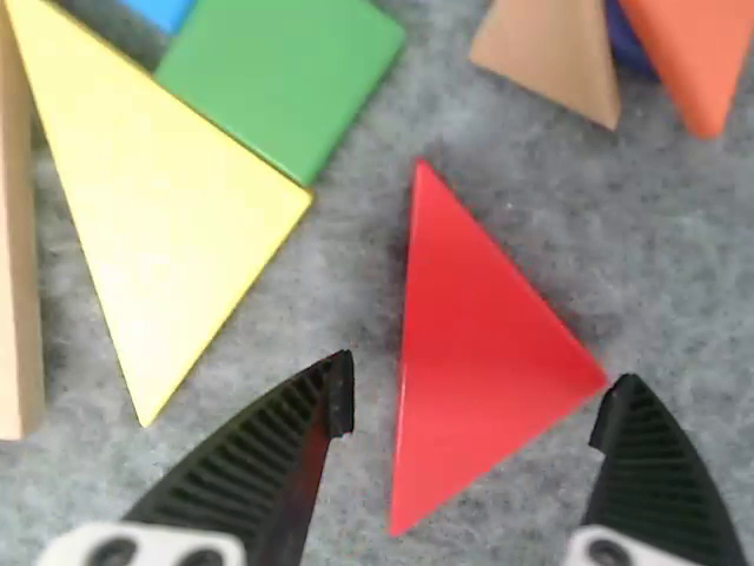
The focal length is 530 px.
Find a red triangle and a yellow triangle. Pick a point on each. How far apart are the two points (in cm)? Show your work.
Red triangle: pixel (493, 370), depth ≈ 12.3 cm
Yellow triangle: pixel (182, 217), depth ≈ 11.1 cm
Gap in the image plane ≈ 7.5 cm
Depth gap = 12.3 − 11.1 = 1.2 cm
Distance = √(gap in the image plane² + depth gap²) = √(7.5² + 1.2²) = 7.6 cm
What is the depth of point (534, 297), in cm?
11.8
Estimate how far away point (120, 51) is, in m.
0.107
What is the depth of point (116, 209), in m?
0.110
